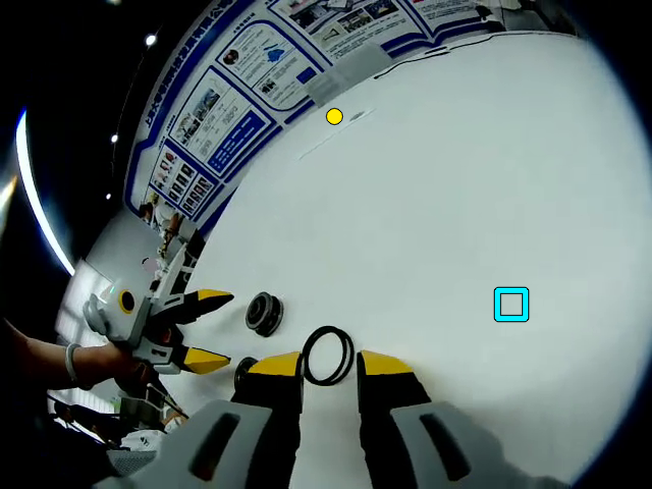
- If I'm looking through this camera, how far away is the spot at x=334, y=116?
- It's 57.2 cm away.
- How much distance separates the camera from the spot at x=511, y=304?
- Somewhere near 8.3 cm.
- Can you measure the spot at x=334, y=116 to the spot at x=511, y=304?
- Somewhere around 66.6 cm.
